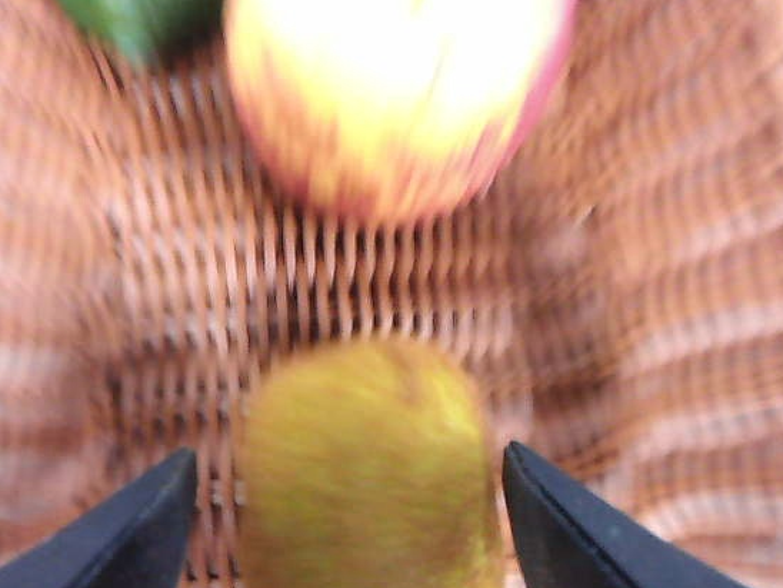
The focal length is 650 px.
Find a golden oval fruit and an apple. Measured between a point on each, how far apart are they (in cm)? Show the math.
Golden oval fruit: pixel (370, 495), depth ~ 11.7 cm
Apple: pixel (399, 80), depth ~ 11.7 cm
Difference in the image plane ~ 7.5 cm
Depth difference = 11.7 - 11.7 = 0.0 cm
Distance = sqrt(difference in the image plane**2 + depth difference**2) = sqrt(7.5**2 + 0.0**2) = 7.5 cm
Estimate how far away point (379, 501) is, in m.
0.12
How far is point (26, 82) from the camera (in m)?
0.15
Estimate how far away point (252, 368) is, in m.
0.17
